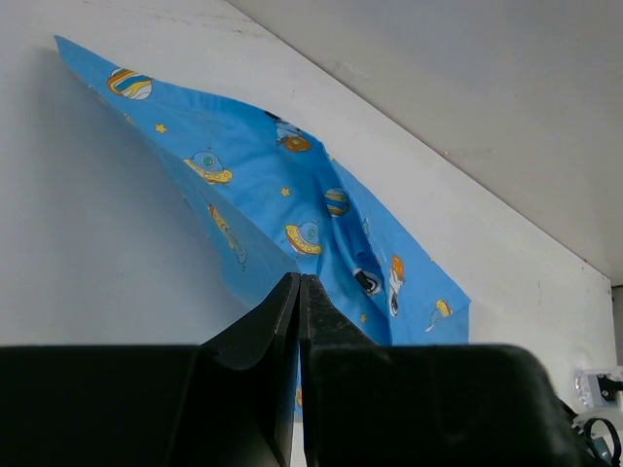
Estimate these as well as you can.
### What's the camera depth reading for the surface at (x=123, y=310) in centimeters? Round it. Number only.
33

### How far away from the viewer does the surface at (x=236, y=144) sit in centimeters? Round it. Number only.
42

### Give the depth of the surface at (x=30, y=20) relative to the camera. Give it in centimeters. Round it. Number only.
35

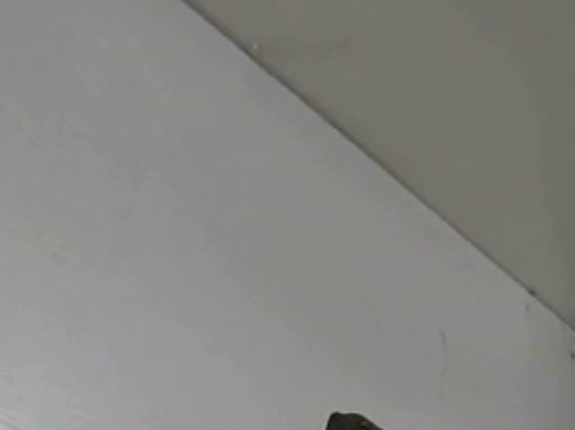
### What's the camera depth reading for the surface at (x=508, y=141) in centimeters? Round it. Number only.
70

### How far away from the viewer does the surface at (x=53, y=15) sit in centimeters? Round it. Number only.
49

### Give the depth of the surface at (x=200, y=173) relative to the camera. Give it in centimeters. Round it. Number only.
55

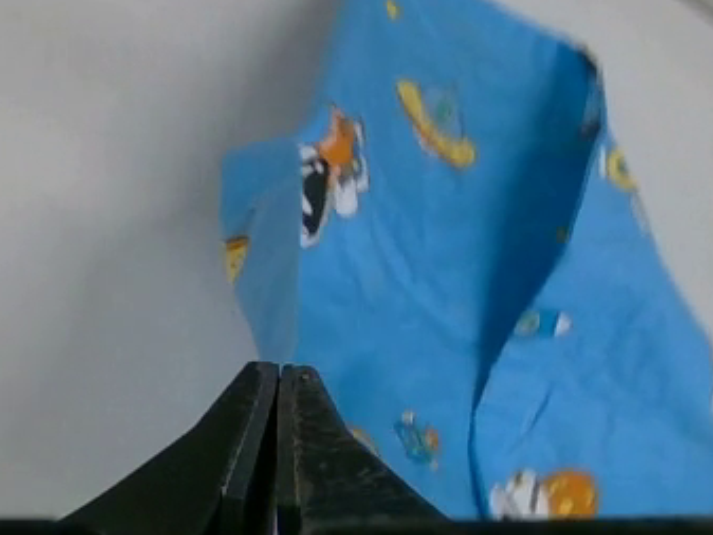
### What's the camera depth reading for the surface at (x=303, y=383) in centimeters? Round it. Number only.
13

### How far away from the viewer does the surface at (x=11, y=231) sit in centimeters? Round it. Number only.
34

### Give the depth of the surface at (x=659, y=466) relative to the camera. Give it in centimeters. Round it. Number only.
43

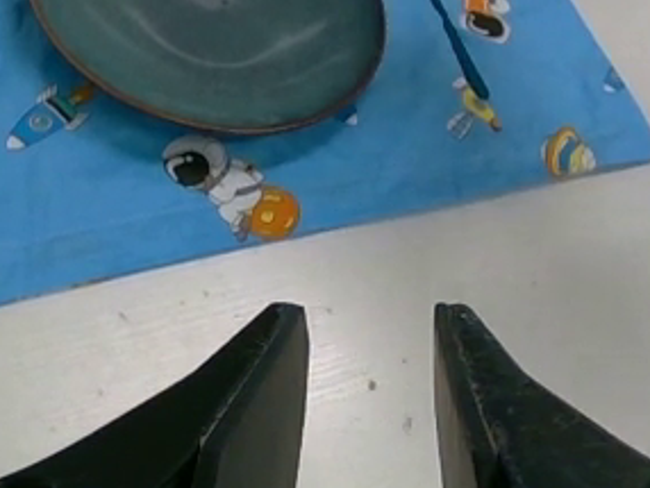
### What's the camera depth reading for the surface at (x=187, y=350) in centimeters? Round it. Number only.
45

### How far away from the viewer does the surface at (x=421, y=337) sit in centimeters? Round it. Number only.
49

### Give the depth of the surface at (x=369, y=187) relative to the camera. Give it in centimeters. Round it. Number only.
53

